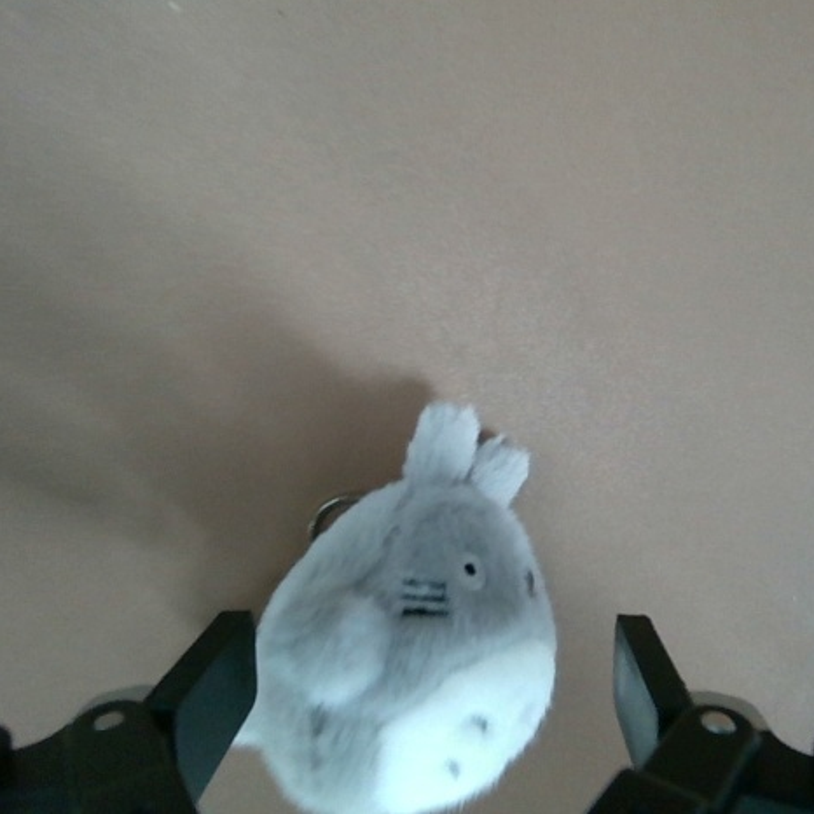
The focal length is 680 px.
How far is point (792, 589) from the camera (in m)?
0.275
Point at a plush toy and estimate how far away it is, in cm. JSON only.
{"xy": [407, 638], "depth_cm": 15.4}
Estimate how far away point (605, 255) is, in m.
0.211
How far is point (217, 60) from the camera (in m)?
0.167
